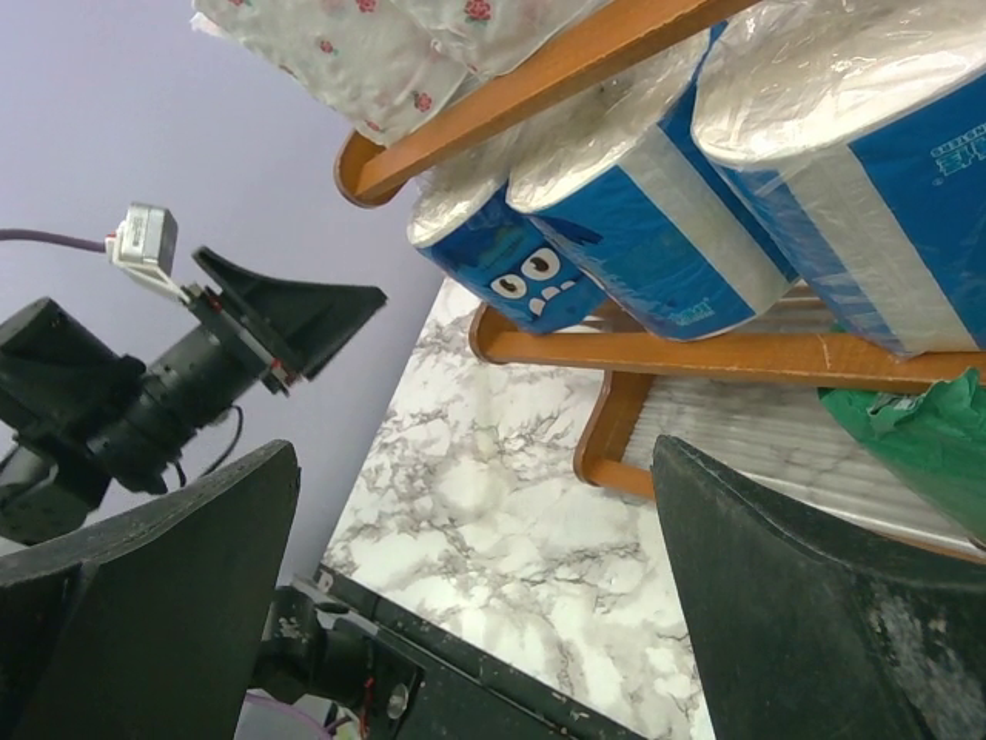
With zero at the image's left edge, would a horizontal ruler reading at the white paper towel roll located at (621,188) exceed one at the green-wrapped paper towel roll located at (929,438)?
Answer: no
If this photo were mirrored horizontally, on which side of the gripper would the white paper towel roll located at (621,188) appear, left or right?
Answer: left
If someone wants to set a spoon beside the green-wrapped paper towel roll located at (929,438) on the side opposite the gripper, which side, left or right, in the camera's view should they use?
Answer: right
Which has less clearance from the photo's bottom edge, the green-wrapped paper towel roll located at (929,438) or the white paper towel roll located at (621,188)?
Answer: the green-wrapped paper towel roll
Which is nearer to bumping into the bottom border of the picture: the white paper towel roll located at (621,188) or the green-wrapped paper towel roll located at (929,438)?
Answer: the green-wrapped paper towel roll
